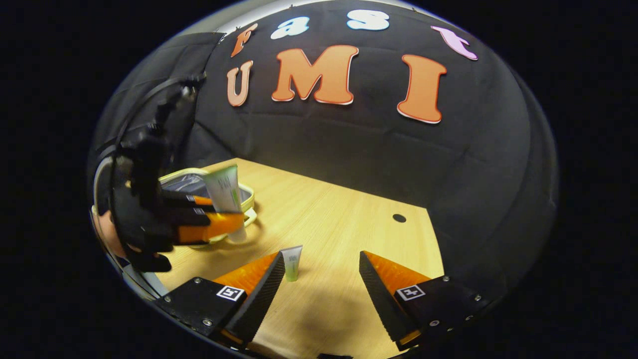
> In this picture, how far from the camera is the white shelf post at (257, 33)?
White shelf post not visible.
> From where this photo was taken, how far away is the spot at (193, 128)?
85.4 cm.
> Give a pixel on a small tube, and its distance along the optical axis in centimeters.
(291, 261), 22.0 cm
